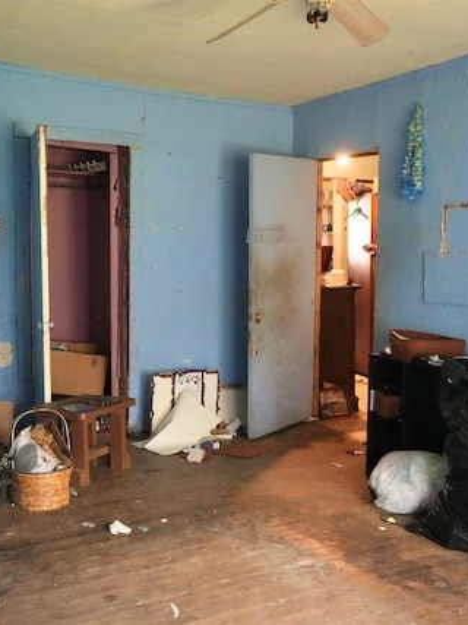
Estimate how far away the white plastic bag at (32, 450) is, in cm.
371.1
